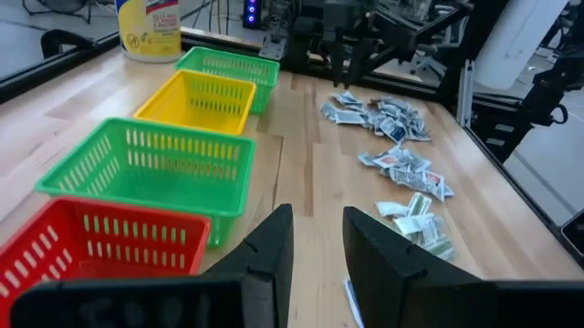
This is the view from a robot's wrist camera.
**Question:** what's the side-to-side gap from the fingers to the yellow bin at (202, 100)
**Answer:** 149 millimeters left.

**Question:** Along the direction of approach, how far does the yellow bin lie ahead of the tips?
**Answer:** 350 millimeters.

